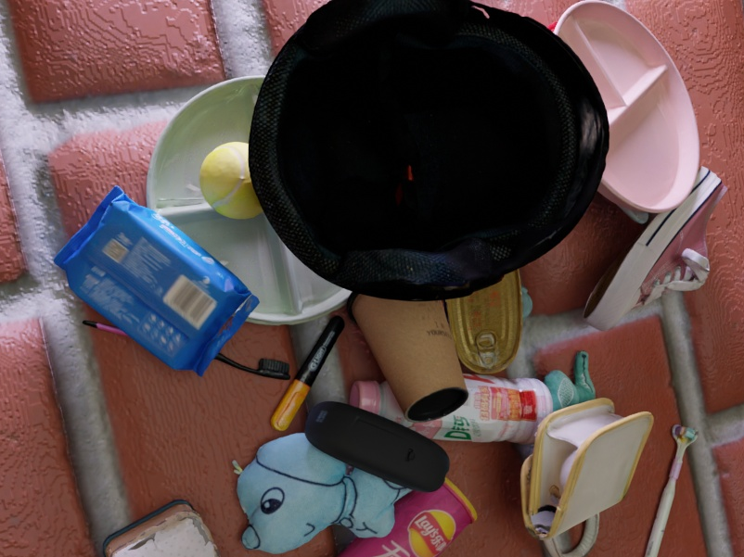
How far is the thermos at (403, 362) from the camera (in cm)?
78.0
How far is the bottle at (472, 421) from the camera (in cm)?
83.5
